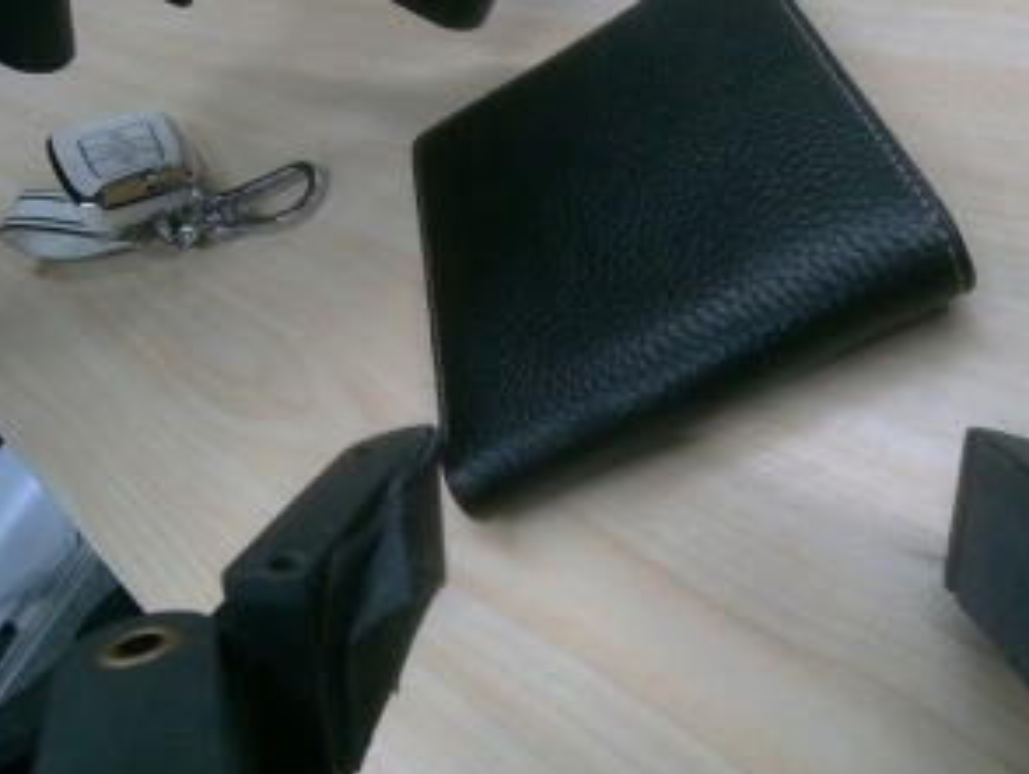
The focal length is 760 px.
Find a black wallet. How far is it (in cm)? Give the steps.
Location: (691, 229)
Opposite edges: (431, 322), (872, 116)
Apparent size = sqrt((872 - 431)^2 + (322 - 116)^2) = 487 px
Actual size ≈ 9.6 cm
Distance from the camera = focal length * actual size / apparent size = 760 * 9.6 / 487 = 15.0 cm
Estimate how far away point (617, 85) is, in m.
0.169
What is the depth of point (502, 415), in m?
0.145
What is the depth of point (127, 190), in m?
0.231
